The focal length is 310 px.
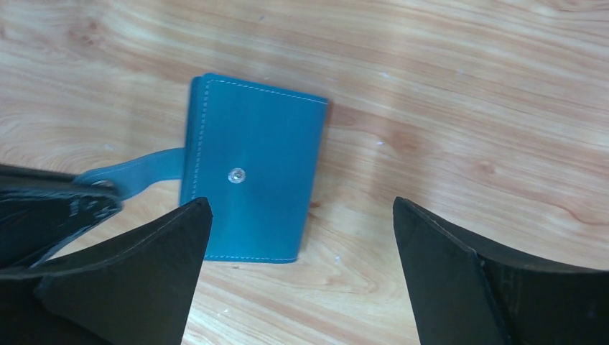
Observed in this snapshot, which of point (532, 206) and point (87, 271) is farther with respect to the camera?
point (532, 206)

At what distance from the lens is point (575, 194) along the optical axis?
17.2cm

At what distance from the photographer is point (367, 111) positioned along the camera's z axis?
18.7cm

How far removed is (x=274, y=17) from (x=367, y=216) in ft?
0.45

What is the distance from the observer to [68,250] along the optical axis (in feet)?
0.80

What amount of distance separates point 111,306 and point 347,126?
0.15m

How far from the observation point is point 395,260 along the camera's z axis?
197mm

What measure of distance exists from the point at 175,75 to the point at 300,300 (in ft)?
0.58

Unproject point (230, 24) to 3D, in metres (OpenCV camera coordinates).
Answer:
(-0.045, -0.093, 0.195)

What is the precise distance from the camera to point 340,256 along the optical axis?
0.20 m

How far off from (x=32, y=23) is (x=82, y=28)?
0.04 meters

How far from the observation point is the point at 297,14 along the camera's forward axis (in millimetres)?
187

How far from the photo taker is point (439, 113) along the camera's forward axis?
18.0cm

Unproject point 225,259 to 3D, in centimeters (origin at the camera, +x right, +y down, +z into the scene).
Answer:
(-4.4, 5.2, 18.1)

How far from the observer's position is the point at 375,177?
19.2cm

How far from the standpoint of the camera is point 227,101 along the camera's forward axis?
0.16 m

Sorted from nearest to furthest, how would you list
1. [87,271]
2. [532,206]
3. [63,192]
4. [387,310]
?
[87,271] < [63,192] < [532,206] < [387,310]

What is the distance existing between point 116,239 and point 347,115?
13.9 centimetres

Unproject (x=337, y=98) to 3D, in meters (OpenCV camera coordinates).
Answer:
(0.022, -0.044, 0.189)

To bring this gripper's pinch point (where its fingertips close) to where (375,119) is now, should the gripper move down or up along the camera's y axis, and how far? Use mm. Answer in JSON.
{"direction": "up", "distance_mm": 49}

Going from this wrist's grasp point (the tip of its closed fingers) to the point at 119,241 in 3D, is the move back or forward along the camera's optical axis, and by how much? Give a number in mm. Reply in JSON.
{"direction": "back", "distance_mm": 56}

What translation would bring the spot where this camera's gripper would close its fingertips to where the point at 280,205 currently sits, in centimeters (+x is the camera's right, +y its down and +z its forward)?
(-0.6, 0.2, 3.3)

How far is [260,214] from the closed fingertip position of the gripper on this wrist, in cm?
3.7

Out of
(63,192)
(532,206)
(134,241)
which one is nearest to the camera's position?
(134,241)

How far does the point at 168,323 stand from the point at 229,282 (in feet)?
0.40

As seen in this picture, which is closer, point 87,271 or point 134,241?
point 87,271

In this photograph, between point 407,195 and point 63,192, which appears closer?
point 63,192
